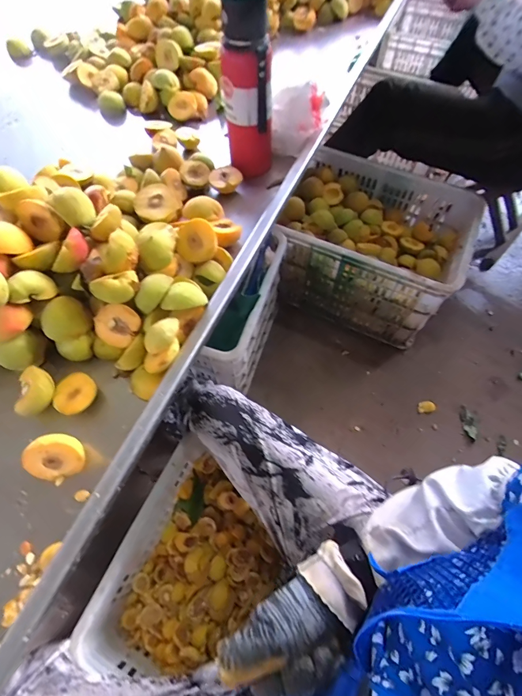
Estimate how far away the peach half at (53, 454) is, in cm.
42.6
